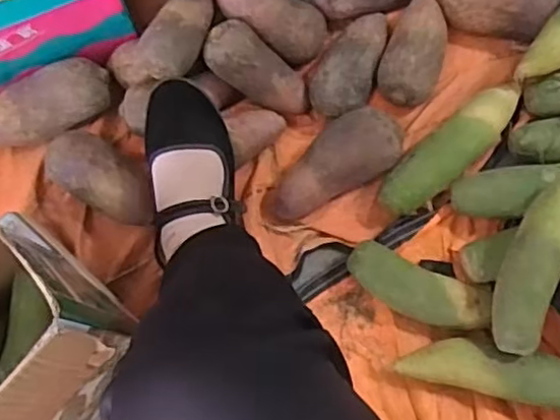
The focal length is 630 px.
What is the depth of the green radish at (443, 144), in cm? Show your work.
Opposite edges: (385, 207), (520, 88)
Physical size: about 20.6 cm
Apparent size = sqrt((520 - 385)^2 + (207 - 88)^2) = 180 px
Depth = focal length * physical size / apparent size = 630 * 20.6 / 180 = 72.1 cm
